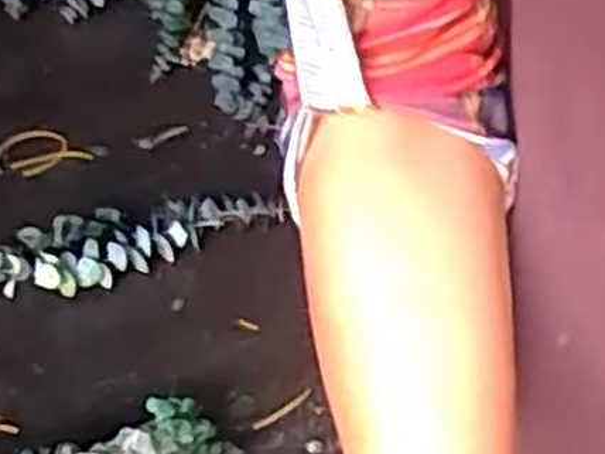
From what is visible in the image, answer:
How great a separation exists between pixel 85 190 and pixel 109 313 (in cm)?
17.5

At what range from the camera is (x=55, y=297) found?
0.784 meters

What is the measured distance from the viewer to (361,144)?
325mm

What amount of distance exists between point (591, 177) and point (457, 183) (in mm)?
49

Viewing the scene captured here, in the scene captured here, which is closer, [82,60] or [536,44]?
[536,44]

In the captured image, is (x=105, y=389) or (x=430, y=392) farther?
(x=105, y=389)

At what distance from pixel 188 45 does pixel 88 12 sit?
0.146 m

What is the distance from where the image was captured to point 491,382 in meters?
0.338

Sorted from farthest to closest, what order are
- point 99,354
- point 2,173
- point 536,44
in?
point 2,173
point 99,354
point 536,44

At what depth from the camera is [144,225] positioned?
0.814 m

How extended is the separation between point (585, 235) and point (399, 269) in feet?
0.258

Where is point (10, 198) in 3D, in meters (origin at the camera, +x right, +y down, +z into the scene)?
(-0.237, -0.022, 0.901)

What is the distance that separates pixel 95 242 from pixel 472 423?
0.510 m

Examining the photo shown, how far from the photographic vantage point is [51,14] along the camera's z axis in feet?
3.800

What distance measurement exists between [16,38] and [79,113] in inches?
7.13

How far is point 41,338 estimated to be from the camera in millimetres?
755

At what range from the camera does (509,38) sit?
32.3 centimetres

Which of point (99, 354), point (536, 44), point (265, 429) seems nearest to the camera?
point (536, 44)

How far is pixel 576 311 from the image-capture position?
1.257 feet

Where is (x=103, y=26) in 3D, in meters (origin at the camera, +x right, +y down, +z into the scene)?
(-0.200, -0.204, 1.120)

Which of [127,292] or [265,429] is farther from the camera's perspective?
[127,292]

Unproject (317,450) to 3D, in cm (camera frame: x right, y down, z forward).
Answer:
(0.9, 13.5, 62.8)

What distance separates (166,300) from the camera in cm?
76.8
